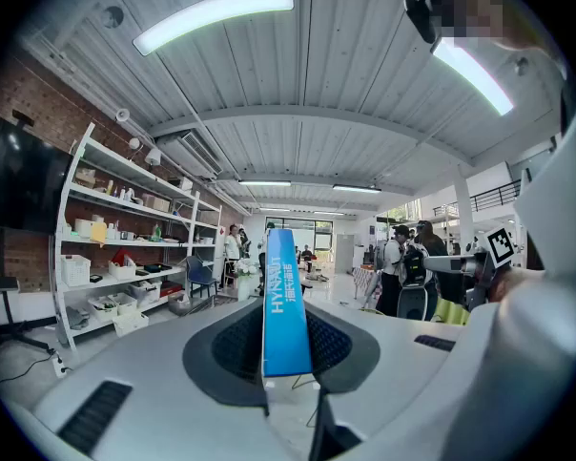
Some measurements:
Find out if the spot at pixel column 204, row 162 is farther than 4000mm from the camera No.
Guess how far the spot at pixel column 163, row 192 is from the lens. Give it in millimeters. 1870mm or so.
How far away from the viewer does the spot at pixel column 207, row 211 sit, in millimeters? Depth: 3542mm.
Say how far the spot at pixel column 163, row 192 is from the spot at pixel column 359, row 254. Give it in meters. 6.576m or so.
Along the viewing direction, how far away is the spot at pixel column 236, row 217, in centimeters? Estimated at 571.3cm.
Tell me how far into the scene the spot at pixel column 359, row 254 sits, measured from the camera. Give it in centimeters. Approximately 573.9cm.
